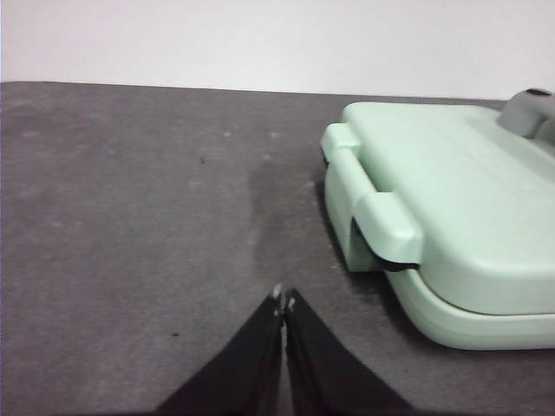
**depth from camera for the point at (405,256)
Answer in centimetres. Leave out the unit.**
23.1

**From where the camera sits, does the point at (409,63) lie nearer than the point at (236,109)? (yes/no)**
No.

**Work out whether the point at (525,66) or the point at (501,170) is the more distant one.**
point at (525,66)

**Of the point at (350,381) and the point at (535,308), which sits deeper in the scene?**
point at (535,308)

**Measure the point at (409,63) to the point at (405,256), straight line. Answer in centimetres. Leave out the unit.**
57.7

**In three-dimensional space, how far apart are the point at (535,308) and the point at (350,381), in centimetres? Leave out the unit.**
18.5

